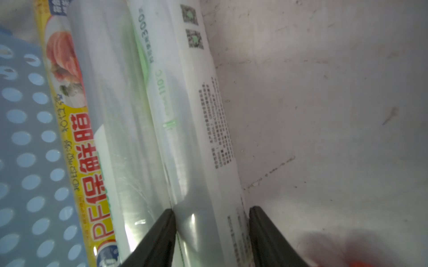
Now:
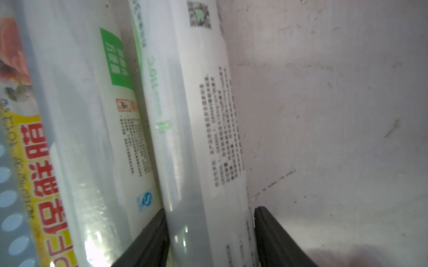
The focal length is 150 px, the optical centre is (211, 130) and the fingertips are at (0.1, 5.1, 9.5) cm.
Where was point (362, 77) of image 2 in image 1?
[357, 69]
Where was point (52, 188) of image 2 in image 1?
[93, 166]
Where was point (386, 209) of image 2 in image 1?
[385, 195]
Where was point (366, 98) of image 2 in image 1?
[362, 88]
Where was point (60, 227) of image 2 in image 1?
[99, 198]
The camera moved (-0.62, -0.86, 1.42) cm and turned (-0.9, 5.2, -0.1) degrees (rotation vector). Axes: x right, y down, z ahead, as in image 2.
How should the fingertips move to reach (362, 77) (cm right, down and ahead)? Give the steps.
Match in image 1: (357, 69)
Lens distortion: small
With the camera's turn undone = (357, 69) rotated by (0.9, -5.2, 0.1) degrees = (333, 71)
Parallax in x = 333 - 362 = -29 px
Pixels from centre = 333 - 211 = 122 px
Depth = (focal length * move right - pixels from centre * move ahead) / parallax = (150 * (-0.62) - 122 * 1.42) / (-29) = (-93 - 173.24) / (-29) = -266.24 / (-29) = 9.2 cm
Right of the camera ~ 9.3 cm
Down from the camera ~ -3.0 cm
From the fingertips = (right, down, depth) - fingertips = (9.3, -3.0, 9.2) - (0.1, 5.1, 9.5) = (9.2, -8.1, -0.3) cm
Between the fingers? no
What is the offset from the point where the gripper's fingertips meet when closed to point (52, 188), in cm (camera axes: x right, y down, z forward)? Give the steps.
Match in image 1: (93, 166)
Lens distortion: small
With the camera's turn undone = (93, 166) rotated by (0.9, -5.2, 0.1) degrees = (70, 166)
Parallax in y = 166 - 188 = -22 px
Pixels from centre = 166 - 130 = 36 px
Depth = (focal length * move down - pixels from centre * move ahead) / parallax = (150 * (-0.86) - 36 * 1.42) / (-22) = (-129 - 51.12) / (-22) = -180.12 / (-22) = 8.2 cm
Right of the camera ~ -8.7 cm
Down from the camera ~ 3.0 cm
From the fingertips = (right, down, depth) - fingertips = (-8.7, 3.0, 8.2) - (0.1, 5.1, 9.5) = (-8.8, -2.1, -1.3) cm
Between the fingers? no
